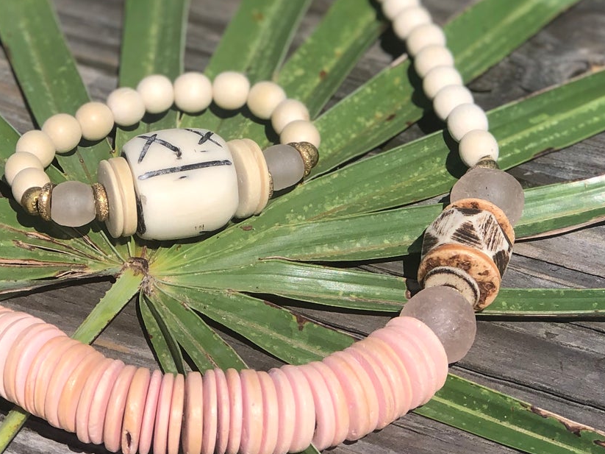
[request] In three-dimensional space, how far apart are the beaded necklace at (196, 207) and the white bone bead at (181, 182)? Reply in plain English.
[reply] The segment joining the beaded necklace at (196, 207) and the white bone bead at (181, 182) has a length of 0.8 cm.
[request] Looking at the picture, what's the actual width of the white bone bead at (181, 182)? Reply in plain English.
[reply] For the white bone bead at (181, 182), the width is 3.0 cm.
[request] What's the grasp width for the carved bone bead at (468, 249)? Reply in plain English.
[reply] The physical width of the carved bone bead at (468, 249) comes out to 2.4 cm.
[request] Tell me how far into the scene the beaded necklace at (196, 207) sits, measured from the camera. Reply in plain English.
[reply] In camera coordinates, the beaded necklace at (196, 207) has a depth of 50.1 cm.
